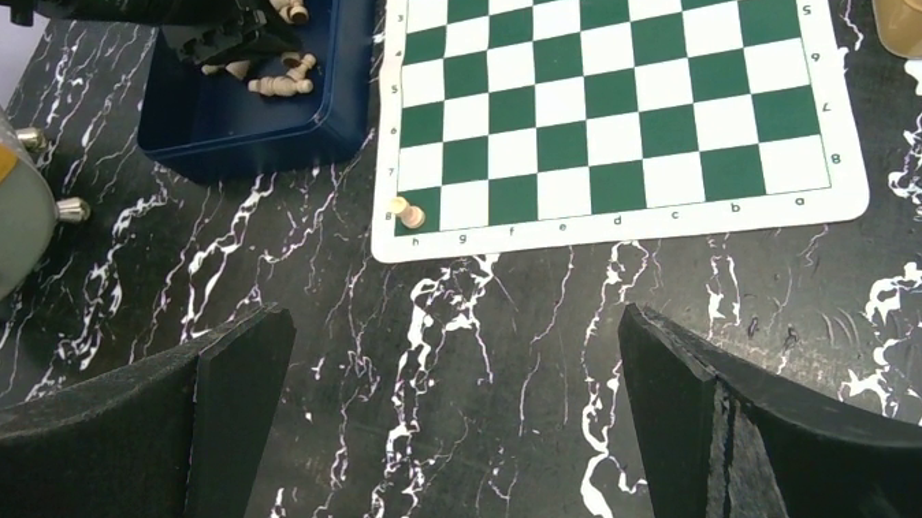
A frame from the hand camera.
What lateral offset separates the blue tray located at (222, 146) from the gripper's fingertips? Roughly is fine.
0.19 meters left
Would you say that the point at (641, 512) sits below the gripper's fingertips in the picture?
yes
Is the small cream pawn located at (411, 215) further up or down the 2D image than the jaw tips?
up
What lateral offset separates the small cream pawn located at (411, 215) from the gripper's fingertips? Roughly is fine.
0.04 meters left
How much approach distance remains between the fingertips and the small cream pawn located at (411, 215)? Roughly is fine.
0.22 meters
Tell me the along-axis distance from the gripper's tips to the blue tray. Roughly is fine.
0.28 meters
